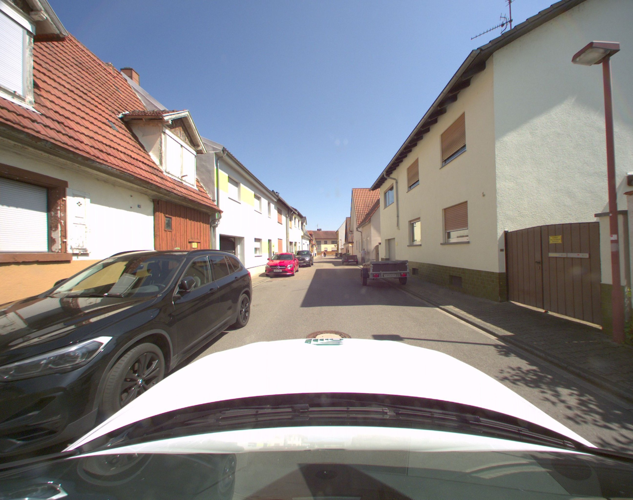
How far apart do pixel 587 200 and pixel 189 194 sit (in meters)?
11.8

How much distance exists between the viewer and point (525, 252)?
5.48 meters

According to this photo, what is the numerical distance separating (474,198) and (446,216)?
1.78 m

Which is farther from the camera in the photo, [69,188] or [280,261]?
[280,261]

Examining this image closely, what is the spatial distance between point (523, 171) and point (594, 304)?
142 inches

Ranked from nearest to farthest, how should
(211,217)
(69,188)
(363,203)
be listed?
(69,188)
(211,217)
(363,203)

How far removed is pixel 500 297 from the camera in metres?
6.05

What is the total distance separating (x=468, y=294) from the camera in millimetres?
7152

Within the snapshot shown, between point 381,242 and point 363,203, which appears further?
point 363,203

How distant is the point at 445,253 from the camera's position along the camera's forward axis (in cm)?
869

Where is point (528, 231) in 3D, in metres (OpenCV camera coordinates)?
(4.70, -0.39, 5.37)

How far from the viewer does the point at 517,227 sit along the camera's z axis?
6.08 metres

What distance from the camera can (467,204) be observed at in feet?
23.9

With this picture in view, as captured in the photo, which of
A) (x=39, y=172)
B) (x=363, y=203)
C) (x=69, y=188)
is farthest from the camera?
(x=363, y=203)

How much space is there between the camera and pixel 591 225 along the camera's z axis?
4.03m

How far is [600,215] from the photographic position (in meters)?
3.73

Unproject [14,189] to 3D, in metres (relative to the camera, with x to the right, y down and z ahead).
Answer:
(-5.03, -0.96, 3.89)

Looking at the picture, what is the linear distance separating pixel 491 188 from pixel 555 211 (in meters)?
1.66

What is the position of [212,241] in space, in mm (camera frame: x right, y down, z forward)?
(-4690, -324, 10213)

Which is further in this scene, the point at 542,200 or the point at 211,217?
the point at 211,217

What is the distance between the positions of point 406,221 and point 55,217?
41.7 ft

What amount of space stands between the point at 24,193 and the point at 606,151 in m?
9.35

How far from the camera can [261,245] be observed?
1681 centimetres
